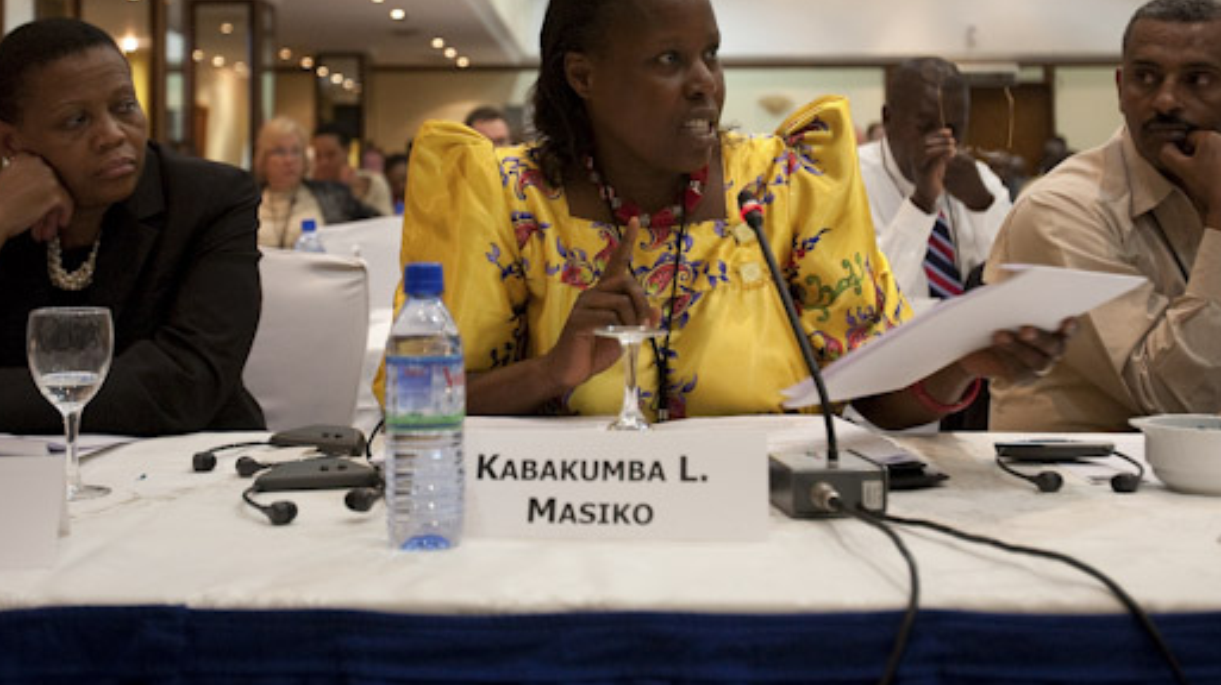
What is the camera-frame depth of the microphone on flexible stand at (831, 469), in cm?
113.6
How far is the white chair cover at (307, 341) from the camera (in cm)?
223.6
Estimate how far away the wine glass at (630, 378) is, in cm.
141.5
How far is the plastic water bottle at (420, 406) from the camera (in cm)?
109.3
